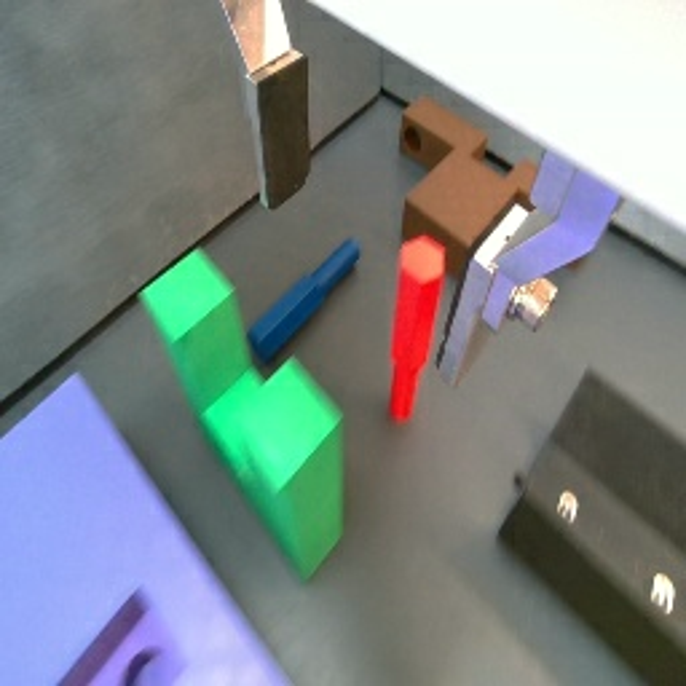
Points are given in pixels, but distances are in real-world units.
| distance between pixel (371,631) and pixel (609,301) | 25.2 cm. |
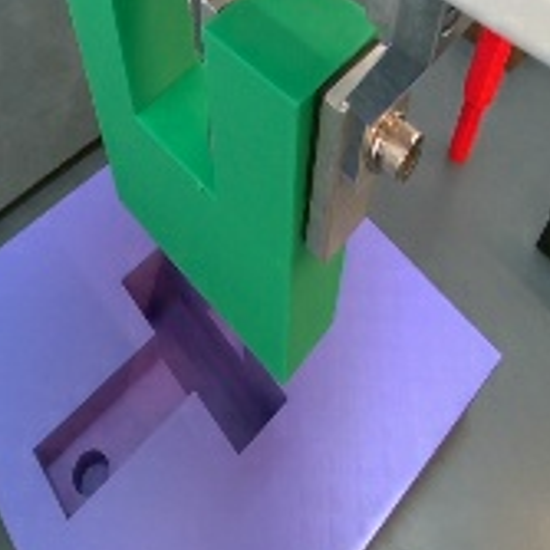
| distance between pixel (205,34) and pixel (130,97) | 5.8 cm. |
